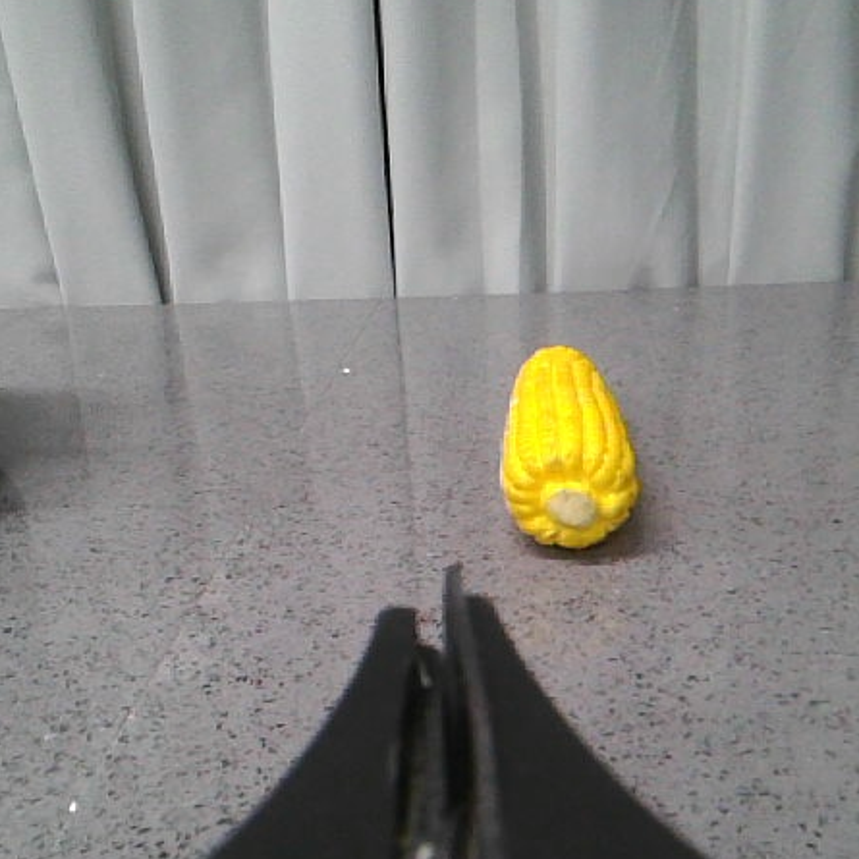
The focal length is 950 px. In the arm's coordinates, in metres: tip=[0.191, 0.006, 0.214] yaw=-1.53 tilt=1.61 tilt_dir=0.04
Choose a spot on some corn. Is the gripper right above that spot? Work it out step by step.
Corn: pixel (566, 448)
Going straight down, the gripper lands: below the image
Offset right in the image ≈ 0.042 m
Offset up in the image ≈ 0.224 m
Image right, in the arm's axes = (cos(yaw), sin(yaw)) = (cos(-1.53), sin(-1.53)) = (0.041, -0.999)
Image up, in the arm's axes = (-sin(yaw), cos(yaw)) = (0.999, 0.041)
Move = offset right × image right + offset up × image up = 0.042 × (0.041, -0.999) + 0.224 × (0.999, 0.041) = (0.225, -0.033) m
Goal = tip + move = (0.191, 0.006) + (0.225, -0.033) = (0.416, -0.027) m
Distance to move = √(0.225² + (-0.033)²) = 0.227 m
Lined up (within 0.02 m)? 0.227 ≥ 0.02, so no
